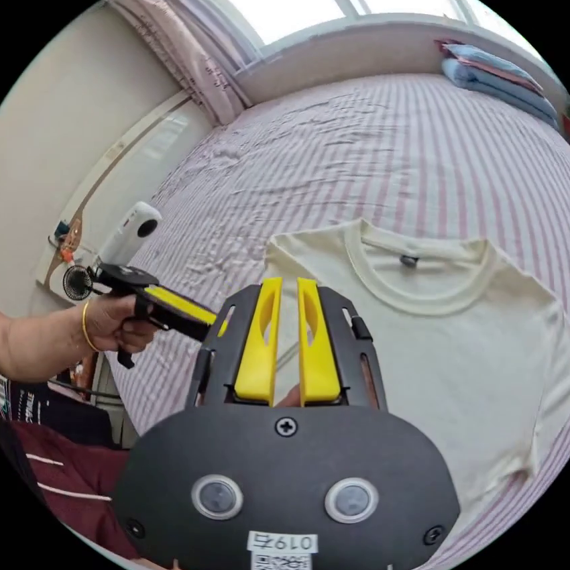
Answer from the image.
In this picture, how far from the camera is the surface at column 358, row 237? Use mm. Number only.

312

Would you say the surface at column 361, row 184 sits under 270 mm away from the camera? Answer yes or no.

No

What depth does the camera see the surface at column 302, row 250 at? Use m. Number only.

0.374

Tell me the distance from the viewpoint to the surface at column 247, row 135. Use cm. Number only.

94.8

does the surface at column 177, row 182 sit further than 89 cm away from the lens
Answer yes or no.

Yes

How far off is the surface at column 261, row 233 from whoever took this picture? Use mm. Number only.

488

